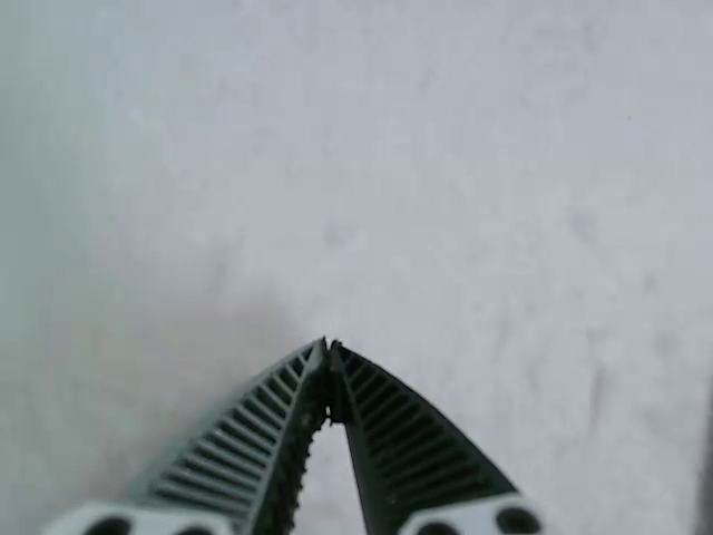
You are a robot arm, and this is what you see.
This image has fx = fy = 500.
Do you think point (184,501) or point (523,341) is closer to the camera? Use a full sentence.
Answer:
Between point (184,501) and point (523,341), the one that comes first in depth is point (184,501).
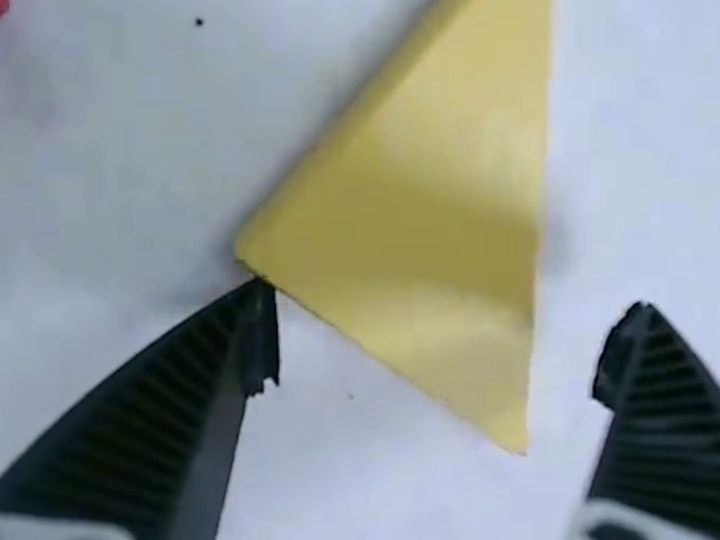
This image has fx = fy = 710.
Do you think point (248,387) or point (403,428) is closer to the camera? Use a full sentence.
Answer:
Between point (248,387) and point (403,428), the one that comes first in depth is point (248,387).
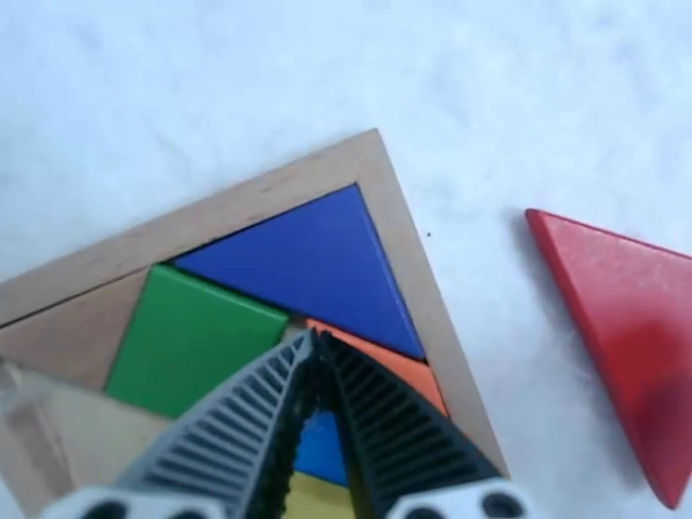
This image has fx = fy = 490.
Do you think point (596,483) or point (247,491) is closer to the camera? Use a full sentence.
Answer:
Between point (596,483) and point (247,491), the one that comes first in depth is point (247,491).
